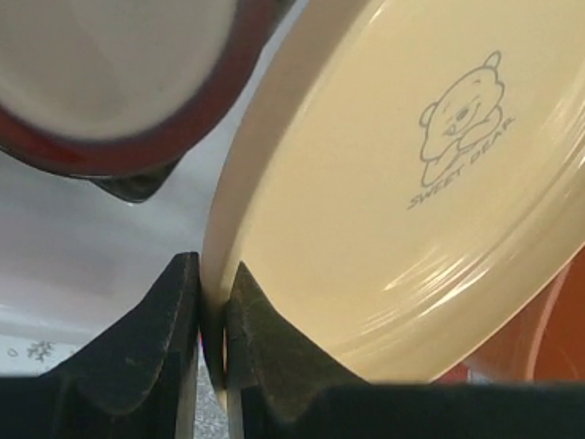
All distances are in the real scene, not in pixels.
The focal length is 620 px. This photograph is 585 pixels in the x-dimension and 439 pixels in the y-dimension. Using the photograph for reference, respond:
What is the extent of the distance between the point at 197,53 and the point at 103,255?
0.126m

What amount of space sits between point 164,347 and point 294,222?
7.4 centimetres

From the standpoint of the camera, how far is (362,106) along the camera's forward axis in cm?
14.7

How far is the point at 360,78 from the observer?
140mm

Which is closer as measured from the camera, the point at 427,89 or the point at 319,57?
the point at 319,57

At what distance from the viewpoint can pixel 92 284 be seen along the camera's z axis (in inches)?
13.62

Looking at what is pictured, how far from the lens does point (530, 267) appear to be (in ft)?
0.816

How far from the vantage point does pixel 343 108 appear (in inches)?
5.63

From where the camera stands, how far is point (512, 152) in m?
0.216

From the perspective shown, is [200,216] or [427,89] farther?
[200,216]

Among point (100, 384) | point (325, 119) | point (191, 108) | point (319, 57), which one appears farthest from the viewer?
point (191, 108)

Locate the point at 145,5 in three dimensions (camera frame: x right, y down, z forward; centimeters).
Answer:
(-6.8, -9.9, 27.8)

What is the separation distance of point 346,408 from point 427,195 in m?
0.166

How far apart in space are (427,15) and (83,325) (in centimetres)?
13.9

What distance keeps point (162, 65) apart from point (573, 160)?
18.2cm

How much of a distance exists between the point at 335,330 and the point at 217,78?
0.168 metres

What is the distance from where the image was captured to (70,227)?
12.74 inches

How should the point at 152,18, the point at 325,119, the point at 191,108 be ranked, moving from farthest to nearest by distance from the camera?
the point at 191,108
the point at 152,18
the point at 325,119

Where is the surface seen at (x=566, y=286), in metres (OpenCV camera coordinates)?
(0.307, 0.074, 0.743)

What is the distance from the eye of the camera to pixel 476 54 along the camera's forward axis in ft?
0.540

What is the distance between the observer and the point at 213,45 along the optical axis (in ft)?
1.034

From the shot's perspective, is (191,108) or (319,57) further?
(191,108)

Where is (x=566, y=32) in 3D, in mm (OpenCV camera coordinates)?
(78, -54, 186)
